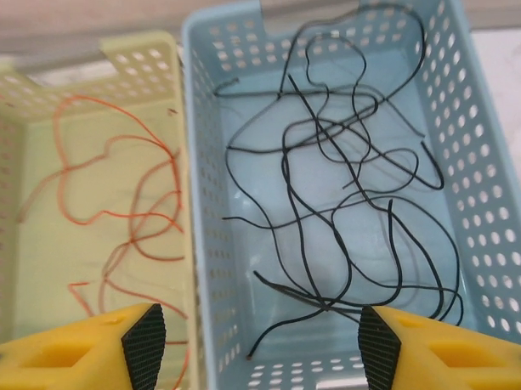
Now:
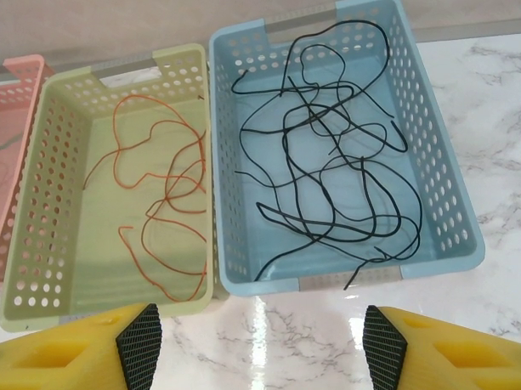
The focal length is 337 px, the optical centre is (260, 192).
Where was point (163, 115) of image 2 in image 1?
[123, 122]
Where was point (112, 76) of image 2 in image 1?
[47, 71]
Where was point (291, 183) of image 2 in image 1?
[295, 223]
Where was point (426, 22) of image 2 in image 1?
[465, 3]
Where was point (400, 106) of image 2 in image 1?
[437, 125]
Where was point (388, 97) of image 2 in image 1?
[418, 109]
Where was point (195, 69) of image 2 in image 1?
[163, 65]
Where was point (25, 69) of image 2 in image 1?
out of view
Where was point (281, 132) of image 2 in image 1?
[280, 153]
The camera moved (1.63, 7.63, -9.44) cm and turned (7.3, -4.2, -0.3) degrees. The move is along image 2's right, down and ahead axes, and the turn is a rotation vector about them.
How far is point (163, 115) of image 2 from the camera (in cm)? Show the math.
Match in image 1: (123, 122)
Lens distortion: small
With the camera's turn undone = (123, 122) rotated by (-7.3, 4.2, 0.3) degrees = (153, 166)
Parallax in y = 166 − 115 = 51 px
Pixels from centre = 166 − 192 = -26 px
Depth = (focal length × move down − pixels from centre × move ahead) ÷ parallax = (337 × 7.63 − (-26) × (-9.44)) ÷ 51 = (2571.31 − 245.44) ÷ 51 = 2325.87 ÷ 51 = 45.6 cm
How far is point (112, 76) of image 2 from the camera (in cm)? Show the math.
Match in image 1: (47, 71)
Lens distortion: small
With the camera's turn undone = (47, 71) rotated by (-7.3, 4.2, 0.3) degrees = (87, 121)
Parallax in y = 121 − 76 = 45 px
Pixels from centre = 121 − 192 = -71 px
Depth = (focal length × move down − pixels from centre × move ahead) ÷ parallax = (337 × 7.63 − (-71) × (-9.44)) ÷ 45 = (2571.31 − 670.24) ÷ 45 = 1901.07 ÷ 45 = 42.2 cm
